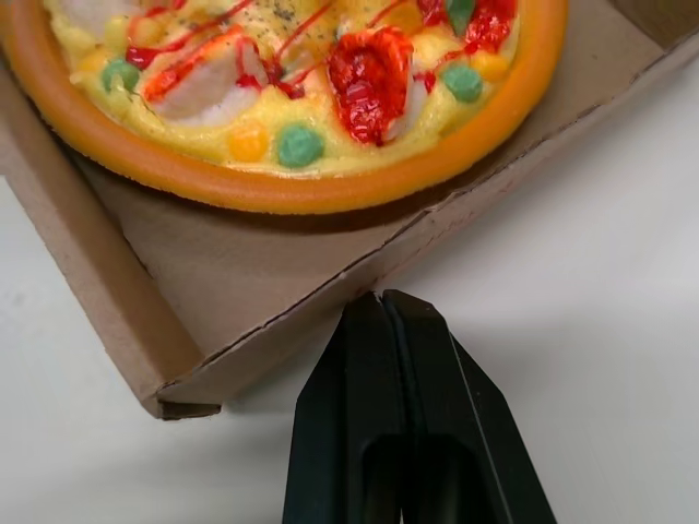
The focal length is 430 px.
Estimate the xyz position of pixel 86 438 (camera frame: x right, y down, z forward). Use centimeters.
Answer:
(-6.4, 4.3, 10.5)

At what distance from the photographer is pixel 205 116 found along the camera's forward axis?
0.366 feet

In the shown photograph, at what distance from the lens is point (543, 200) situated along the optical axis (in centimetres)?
13.1

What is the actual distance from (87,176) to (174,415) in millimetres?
87

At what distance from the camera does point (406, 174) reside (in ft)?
0.353

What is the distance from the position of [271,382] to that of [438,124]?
81 mm

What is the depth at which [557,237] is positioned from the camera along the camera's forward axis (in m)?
0.126

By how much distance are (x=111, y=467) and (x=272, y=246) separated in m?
0.067

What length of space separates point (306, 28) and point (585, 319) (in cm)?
11.1

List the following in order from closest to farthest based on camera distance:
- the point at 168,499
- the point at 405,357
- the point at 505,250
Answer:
the point at 405,357 → the point at 168,499 → the point at 505,250

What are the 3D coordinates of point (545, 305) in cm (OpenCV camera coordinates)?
(5.5, 1.2, 12.0)

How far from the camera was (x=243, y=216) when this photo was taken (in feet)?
0.404

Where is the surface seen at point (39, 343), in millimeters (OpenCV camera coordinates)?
(-81, 21, 113)

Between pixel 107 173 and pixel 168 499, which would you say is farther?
pixel 107 173

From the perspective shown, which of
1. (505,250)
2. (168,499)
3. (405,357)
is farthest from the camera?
(505,250)

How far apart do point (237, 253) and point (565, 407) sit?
97mm

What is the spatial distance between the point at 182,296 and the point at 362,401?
75mm

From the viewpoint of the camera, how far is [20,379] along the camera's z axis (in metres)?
0.109

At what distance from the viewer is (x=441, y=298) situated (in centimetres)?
12.1

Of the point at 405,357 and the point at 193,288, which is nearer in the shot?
the point at 405,357

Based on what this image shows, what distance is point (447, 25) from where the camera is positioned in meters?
0.123

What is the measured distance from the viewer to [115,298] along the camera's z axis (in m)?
0.079
